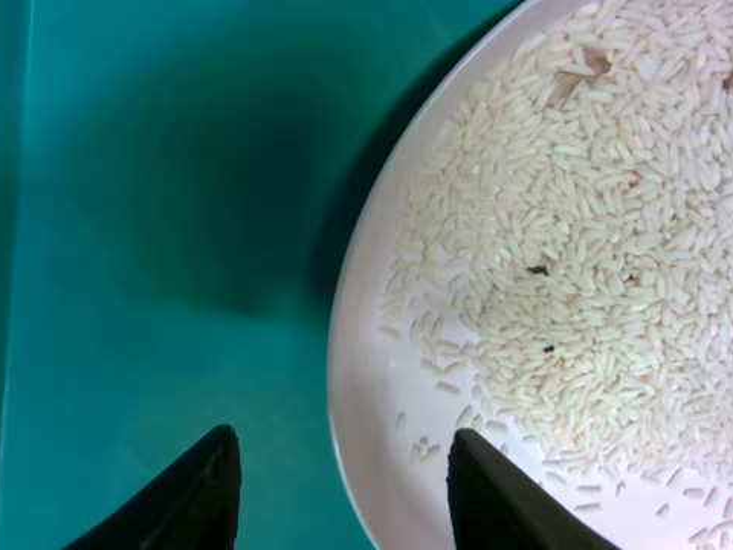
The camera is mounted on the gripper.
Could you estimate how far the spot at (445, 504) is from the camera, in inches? Its depth is about 5.4 in.
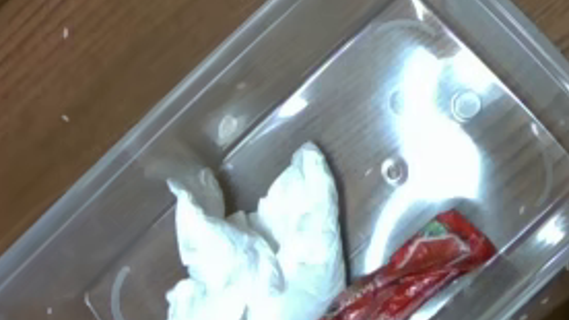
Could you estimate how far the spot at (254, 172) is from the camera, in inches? Its depth is about 17.0 in.
